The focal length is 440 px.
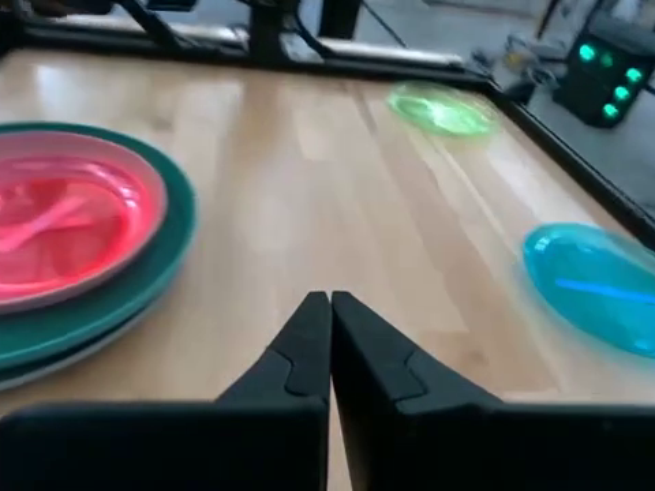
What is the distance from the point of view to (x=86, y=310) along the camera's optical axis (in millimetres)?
254

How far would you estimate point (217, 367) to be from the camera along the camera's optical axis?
0.273 meters

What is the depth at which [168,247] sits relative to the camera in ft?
0.986

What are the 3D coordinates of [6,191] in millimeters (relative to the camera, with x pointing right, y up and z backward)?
(-247, 42, -316)

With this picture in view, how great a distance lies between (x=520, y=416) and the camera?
3.8cm

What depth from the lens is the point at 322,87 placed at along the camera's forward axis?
25.97 inches

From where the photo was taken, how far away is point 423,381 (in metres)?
0.066

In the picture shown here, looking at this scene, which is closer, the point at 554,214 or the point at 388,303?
the point at 388,303

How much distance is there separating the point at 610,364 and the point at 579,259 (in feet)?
0.379

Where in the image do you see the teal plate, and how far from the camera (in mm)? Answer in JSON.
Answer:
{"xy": [613, 289], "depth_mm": 407}

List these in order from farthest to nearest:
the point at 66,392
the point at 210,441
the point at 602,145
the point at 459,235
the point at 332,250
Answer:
the point at 602,145 → the point at 459,235 → the point at 332,250 → the point at 66,392 → the point at 210,441

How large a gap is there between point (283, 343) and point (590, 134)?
3721 mm

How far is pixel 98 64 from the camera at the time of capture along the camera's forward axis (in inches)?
23.24

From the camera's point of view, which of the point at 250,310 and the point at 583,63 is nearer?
the point at 250,310

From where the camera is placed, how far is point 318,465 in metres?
0.036

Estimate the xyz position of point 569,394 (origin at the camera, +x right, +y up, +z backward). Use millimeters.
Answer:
(163, -101, -315)

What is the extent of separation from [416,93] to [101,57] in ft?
1.565

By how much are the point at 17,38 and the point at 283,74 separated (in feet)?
1.258
